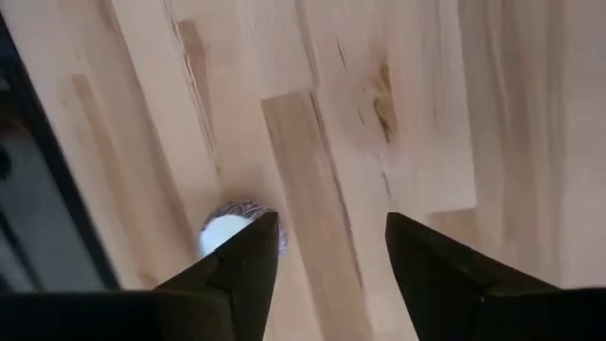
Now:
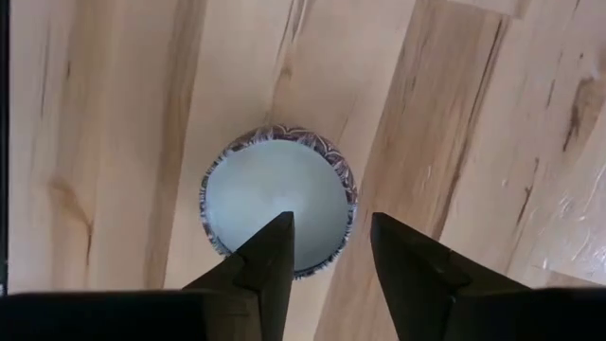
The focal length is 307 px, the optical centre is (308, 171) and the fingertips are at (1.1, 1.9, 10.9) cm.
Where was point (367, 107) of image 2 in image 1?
[268, 169]
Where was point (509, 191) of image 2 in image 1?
[373, 180]
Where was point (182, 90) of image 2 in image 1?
[172, 192]
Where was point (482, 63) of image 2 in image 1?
[314, 120]
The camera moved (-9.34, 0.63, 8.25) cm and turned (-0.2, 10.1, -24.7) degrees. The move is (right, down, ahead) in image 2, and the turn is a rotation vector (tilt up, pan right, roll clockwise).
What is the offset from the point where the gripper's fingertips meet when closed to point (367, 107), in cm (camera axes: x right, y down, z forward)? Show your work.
In image 1: (268, 169)
Lens distortion: small
Without the rotation = (268, 169) rotated by (0.2, -10.1, 24.7) degrees = (218, 139)
Parallax in x = 218 - 367 = -149 px
Pixels from centre = 218 - 308 = -90 px
Depth = (focal length * move right - pixels from centre * move ahead) / parallax = (307 * (-9.34) - (-90) * 8.25) / (-149) = (-2867.38 - (-742.5)) / (-149) = -2124.88 / (-149) = 14.3 cm
Right of the camera = (x - centre x) * depth / focal length = (367 - 308) * 14.3 / 307 = 2.7 cm
Down from the camera = (y - centre y) * depth / focal length = (107 - 171) * 14.3 / 307 = -3.0 cm
From the fingertips = (right, down, depth) - fingertips = (2.7, -3.0, 14.3) - (1.1, 1.9, 10.9) = (1.6, -4.9, 3.4) cm
Between the fingers? no
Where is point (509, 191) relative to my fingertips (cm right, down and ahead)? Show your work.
In image 1: (373, 180)
Lens distortion: small
Without the rotation = (373, 180) rotated by (0.2, -10.1, 24.7) degrees = (310, 193)
Parallax in x = 310 - 509 = -199 px
Pixels from centre = 310 - 308 = 2 px
Depth = (focal length * move right - pixels from centre * move ahead) / parallax = (307 * (-9.34) - 2 * 8.25) / (-199) = (-2867.38 - 16.5) / (-199) = -2883.88 / (-199) = 14.5 cm
Right of the camera = (x - centre x) * depth / focal length = (509 - 308) * 14.5 / 307 = 9.5 cm
Down from the camera = (y - centre y) * depth / focal length = (191 - 171) * 14.5 / 307 = 0.9 cm
From the fingertips = (right, down, depth) - fingertips = (9.5, 0.9, 14.5) - (1.1, 1.9, 10.9) = (8.4, -1.0, 3.6) cm
Between the fingers? no
